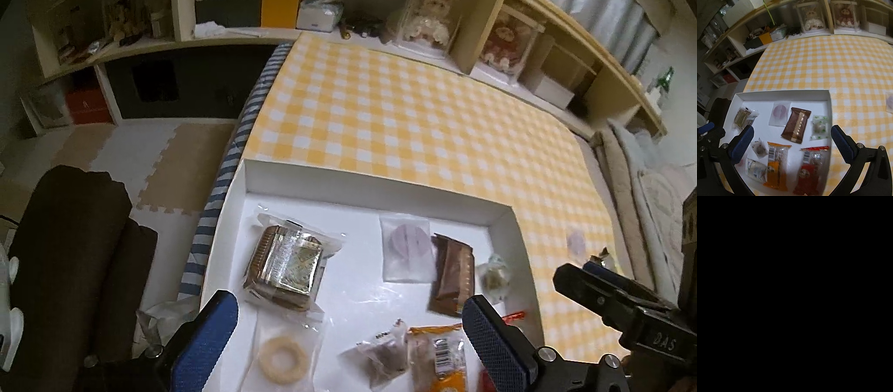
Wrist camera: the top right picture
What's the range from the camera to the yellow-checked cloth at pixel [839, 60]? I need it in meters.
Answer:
0.307 m
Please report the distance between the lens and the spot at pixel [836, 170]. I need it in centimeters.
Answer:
15.2 cm
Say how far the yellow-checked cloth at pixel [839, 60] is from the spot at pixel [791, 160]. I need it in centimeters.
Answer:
36.7 cm
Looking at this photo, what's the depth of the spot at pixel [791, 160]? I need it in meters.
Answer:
0.191 m
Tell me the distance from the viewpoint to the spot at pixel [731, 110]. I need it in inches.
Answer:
10.7 in
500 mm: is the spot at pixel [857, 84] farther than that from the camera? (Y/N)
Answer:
N
